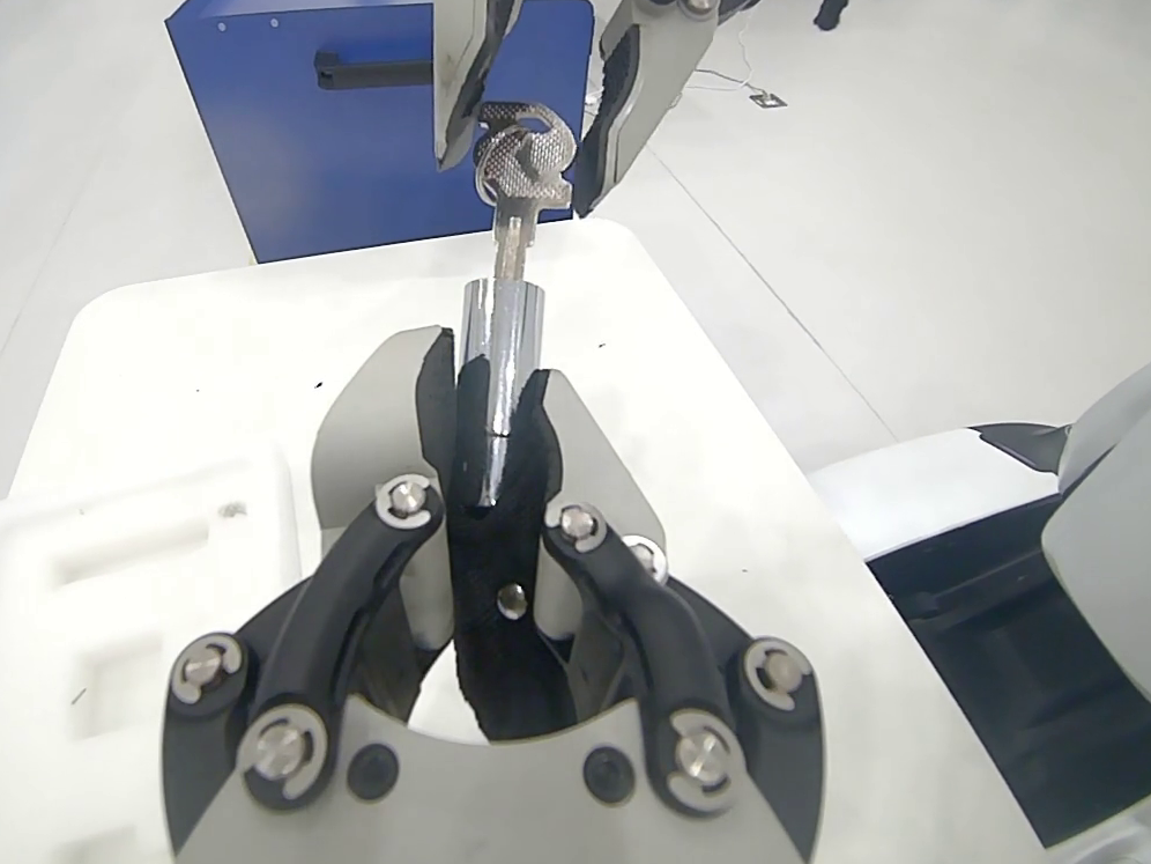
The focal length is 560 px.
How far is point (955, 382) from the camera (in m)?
1.290
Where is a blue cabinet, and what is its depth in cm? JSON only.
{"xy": [366, 65], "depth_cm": 52.8}
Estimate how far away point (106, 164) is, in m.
1.934
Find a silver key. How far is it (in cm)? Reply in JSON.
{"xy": [519, 169], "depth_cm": 12.7}
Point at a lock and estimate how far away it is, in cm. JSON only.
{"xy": [502, 341], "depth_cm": 12.0}
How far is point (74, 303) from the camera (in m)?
1.467
